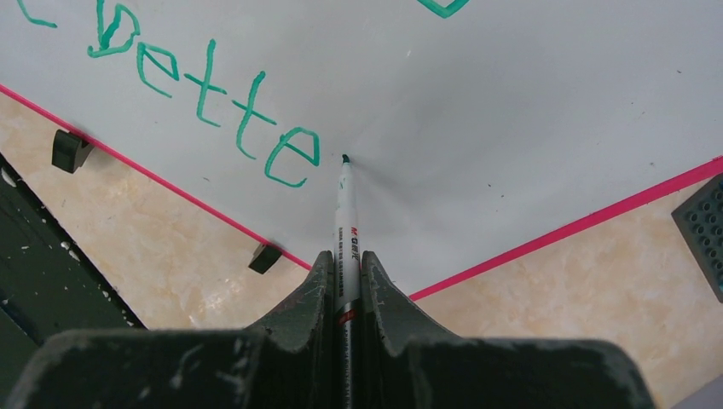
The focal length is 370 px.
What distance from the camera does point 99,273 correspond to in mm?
280

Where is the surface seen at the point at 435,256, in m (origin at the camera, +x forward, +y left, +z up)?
(0.221, -0.044, -0.029)

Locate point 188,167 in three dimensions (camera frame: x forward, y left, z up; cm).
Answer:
(22.8, 10.7, 2.5)

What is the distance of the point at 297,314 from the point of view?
0.080 metres

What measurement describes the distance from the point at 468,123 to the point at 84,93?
0.208 meters

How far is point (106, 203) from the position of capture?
0.272 m

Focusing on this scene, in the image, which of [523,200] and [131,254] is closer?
[523,200]

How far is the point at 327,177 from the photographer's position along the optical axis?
0.197 meters

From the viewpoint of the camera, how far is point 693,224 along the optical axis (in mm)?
356

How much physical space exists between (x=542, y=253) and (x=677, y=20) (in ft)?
0.884

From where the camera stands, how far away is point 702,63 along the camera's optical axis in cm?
10.8

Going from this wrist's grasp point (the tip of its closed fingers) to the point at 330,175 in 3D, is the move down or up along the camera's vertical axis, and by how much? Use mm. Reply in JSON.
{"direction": "up", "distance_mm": 37}

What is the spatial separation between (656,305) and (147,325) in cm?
48.3

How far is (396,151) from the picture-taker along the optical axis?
0.554 feet

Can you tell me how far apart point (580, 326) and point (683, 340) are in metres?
0.132

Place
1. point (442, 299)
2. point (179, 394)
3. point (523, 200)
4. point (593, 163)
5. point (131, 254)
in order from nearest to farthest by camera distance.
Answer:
1. point (179, 394)
2. point (593, 163)
3. point (523, 200)
4. point (131, 254)
5. point (442, 299)

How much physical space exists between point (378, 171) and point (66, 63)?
0.566 ft

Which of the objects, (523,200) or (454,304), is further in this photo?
(454,304)

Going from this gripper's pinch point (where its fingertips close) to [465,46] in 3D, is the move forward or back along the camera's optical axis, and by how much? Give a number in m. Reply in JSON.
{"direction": "back", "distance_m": 0.025}

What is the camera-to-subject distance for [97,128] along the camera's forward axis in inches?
8.87

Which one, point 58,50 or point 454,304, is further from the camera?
point 454,304

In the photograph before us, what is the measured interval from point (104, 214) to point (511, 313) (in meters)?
0.355

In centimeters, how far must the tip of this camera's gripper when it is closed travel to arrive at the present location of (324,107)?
6.7

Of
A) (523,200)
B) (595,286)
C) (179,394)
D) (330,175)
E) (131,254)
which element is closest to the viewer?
(179,394)

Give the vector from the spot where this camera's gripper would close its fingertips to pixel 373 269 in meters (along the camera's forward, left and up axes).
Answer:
(-0.038, -0.007, 0.002)

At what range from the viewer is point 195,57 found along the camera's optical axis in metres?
0.163

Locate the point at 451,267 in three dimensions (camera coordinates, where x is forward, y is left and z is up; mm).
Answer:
(224, -55, -37)
